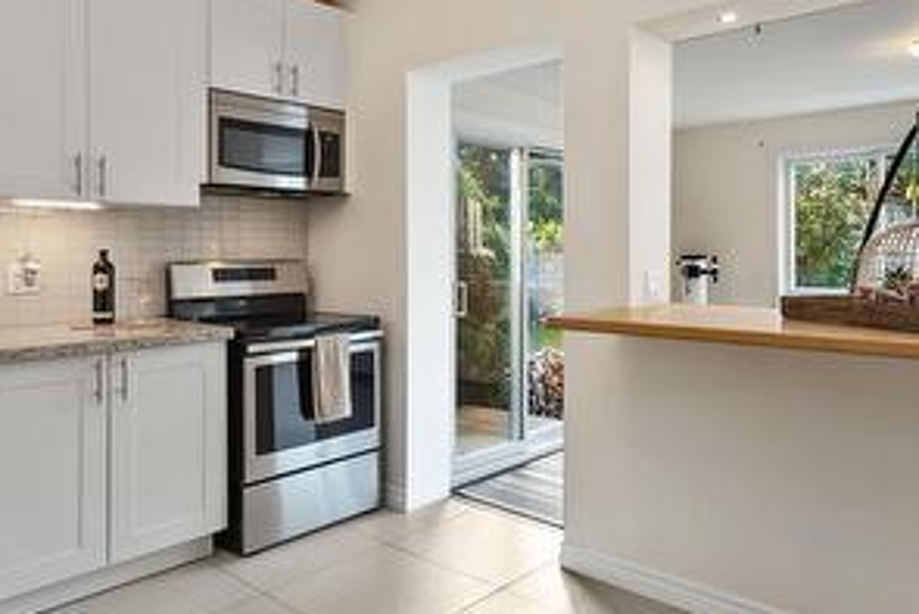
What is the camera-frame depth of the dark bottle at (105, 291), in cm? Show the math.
Opposite edges: (103, 248), (104, 325)
Physical span across the view ≈ 32.5 cm
Apparent span = √((104 - 103)² + (325 - 248)²) = 77 px
Focal length ≈ 730 px
Depth = focal length × physical span / apparent span = 730 × 32.5 / 77 = 308.1 cm
